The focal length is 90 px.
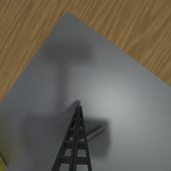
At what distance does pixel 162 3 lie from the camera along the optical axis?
0.135 meters

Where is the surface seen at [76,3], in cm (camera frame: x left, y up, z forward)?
(1.5, 13.2, 14.3)

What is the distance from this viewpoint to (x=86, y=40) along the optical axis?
0.144 metres

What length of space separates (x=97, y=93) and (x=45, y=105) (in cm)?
8.9

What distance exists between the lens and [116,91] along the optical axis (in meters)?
0.144

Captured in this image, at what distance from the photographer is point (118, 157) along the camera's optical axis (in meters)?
0.148

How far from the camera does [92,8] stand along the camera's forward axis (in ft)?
0.466

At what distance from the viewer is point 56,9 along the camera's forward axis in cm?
14.6

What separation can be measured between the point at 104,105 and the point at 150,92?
2.98 inches

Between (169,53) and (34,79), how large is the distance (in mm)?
218

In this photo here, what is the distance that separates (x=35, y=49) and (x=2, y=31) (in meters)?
0.068

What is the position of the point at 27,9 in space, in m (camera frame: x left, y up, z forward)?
(0.098, 0.127, 0.149)

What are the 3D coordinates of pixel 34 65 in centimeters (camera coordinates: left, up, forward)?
(8.5, 3.4, 15.1)

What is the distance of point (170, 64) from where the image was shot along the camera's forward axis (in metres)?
0.138

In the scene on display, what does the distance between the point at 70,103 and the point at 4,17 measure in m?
0.185

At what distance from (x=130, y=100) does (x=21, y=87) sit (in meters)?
0.184

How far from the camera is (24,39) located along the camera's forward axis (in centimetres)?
15.1

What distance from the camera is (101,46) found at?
0.143m
